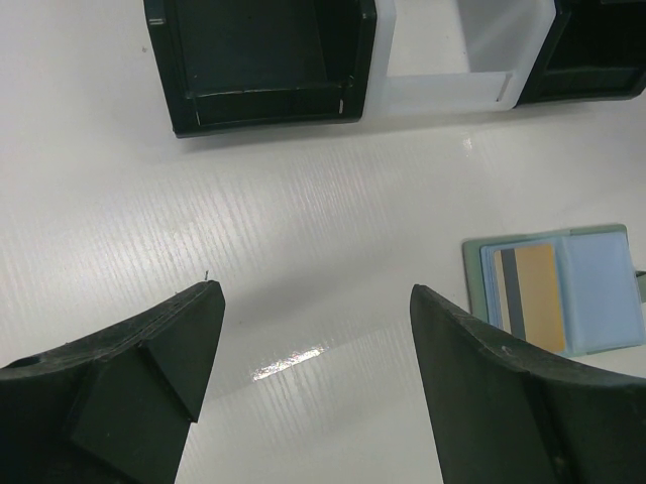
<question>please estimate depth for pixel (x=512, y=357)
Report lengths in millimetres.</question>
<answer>Its depth is about 78 mm.</answer>
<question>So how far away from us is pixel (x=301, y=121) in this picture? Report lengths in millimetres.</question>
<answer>I'd estimate 248 mm.</answer>
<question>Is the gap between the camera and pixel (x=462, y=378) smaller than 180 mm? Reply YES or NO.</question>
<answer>YES</answer>
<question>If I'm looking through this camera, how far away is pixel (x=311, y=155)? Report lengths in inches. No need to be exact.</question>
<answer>Somewhere near 11 in.</answer>
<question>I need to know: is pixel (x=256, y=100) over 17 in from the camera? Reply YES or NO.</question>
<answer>NO</answer>
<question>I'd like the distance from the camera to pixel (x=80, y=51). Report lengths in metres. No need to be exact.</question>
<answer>Somewhere near 0.25 m.</answer>
